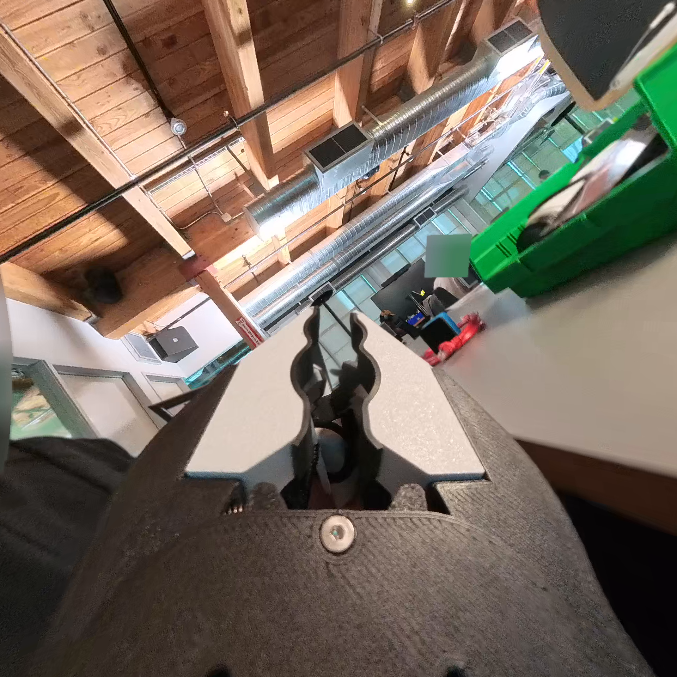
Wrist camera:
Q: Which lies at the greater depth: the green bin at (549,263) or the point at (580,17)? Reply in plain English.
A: Depth comparison of the green bin at (549,263) and the point at (580,17): the farther is the point at (580,17).
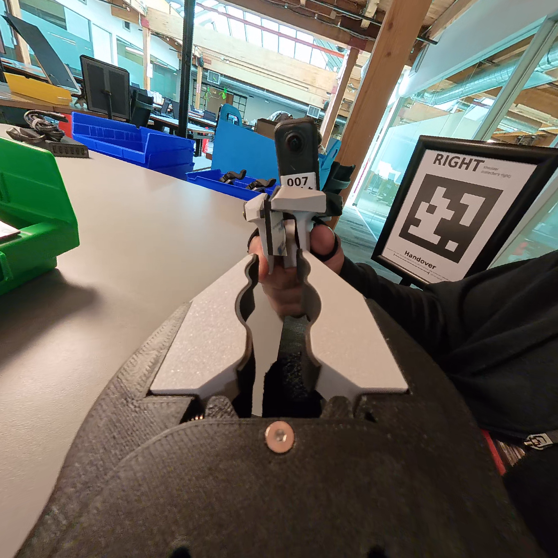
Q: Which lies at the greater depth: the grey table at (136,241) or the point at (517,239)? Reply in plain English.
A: Depth comparison of the grey table at (136,241) and the point at (517,239): the farther is the point at (517,239).
